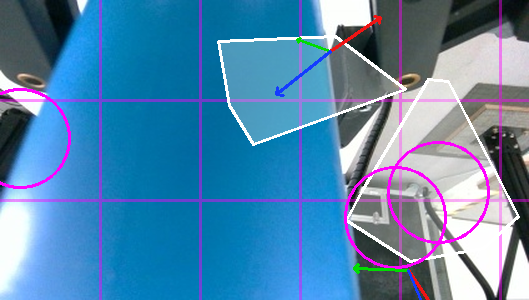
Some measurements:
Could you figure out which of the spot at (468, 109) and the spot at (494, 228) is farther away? The spot at (494, 228).
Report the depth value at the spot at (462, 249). About 6.4 ft.
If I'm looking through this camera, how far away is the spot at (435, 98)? About 4.1 ft.
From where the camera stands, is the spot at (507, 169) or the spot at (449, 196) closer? The spot at (507, 169).
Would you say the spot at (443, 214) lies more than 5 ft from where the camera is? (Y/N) Y.
